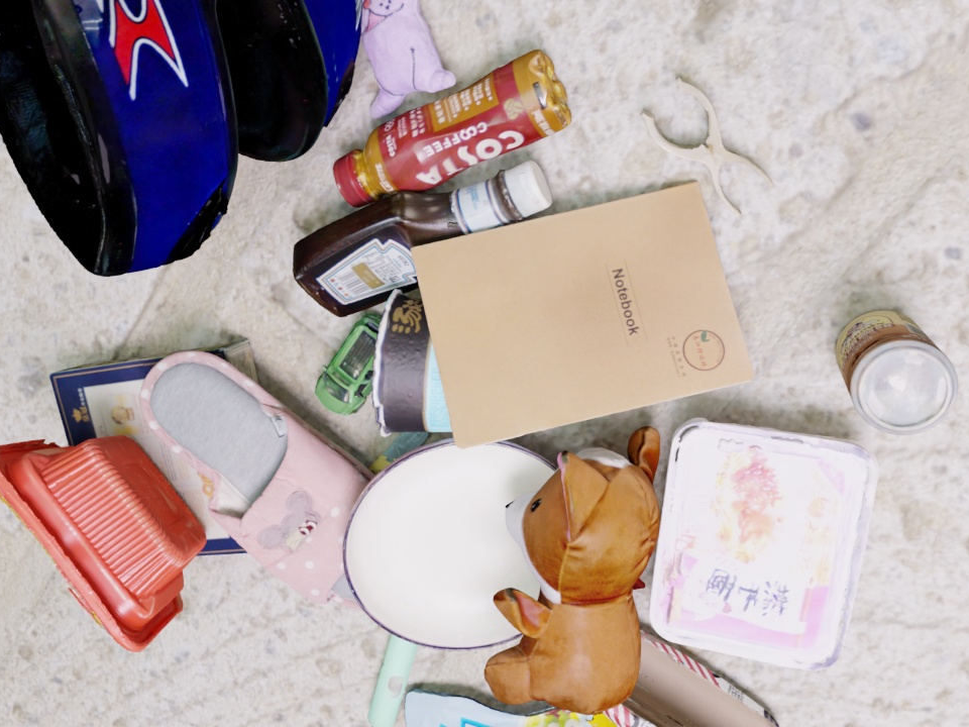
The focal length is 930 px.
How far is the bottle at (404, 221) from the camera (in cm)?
68.3
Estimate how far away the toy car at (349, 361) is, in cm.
74.6
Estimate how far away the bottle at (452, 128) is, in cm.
66.8
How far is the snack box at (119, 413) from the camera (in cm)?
81.1
